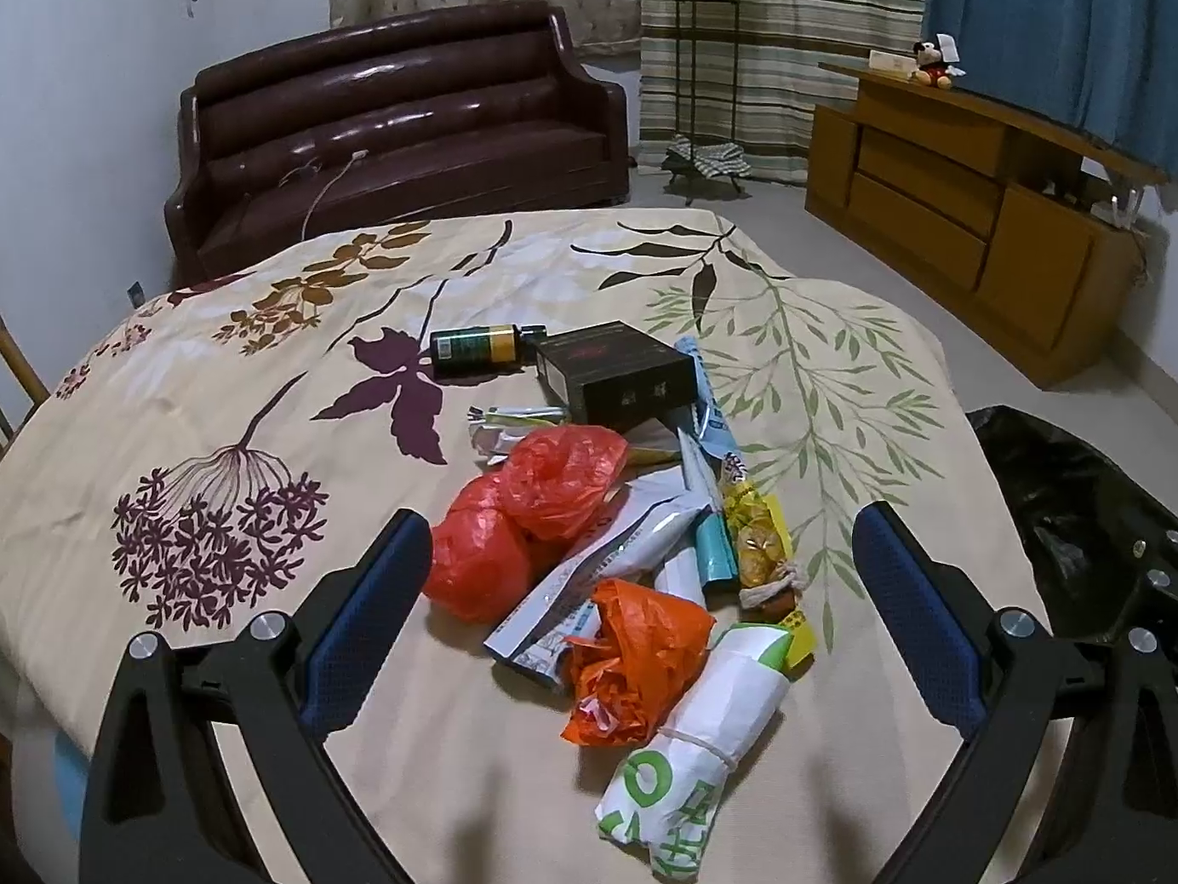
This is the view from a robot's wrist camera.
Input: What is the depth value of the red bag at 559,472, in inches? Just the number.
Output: 7.4
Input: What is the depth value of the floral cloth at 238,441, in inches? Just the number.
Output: 9.7
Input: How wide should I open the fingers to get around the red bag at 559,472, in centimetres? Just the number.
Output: 3.9
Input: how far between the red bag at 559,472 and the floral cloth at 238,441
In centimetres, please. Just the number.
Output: 22.3
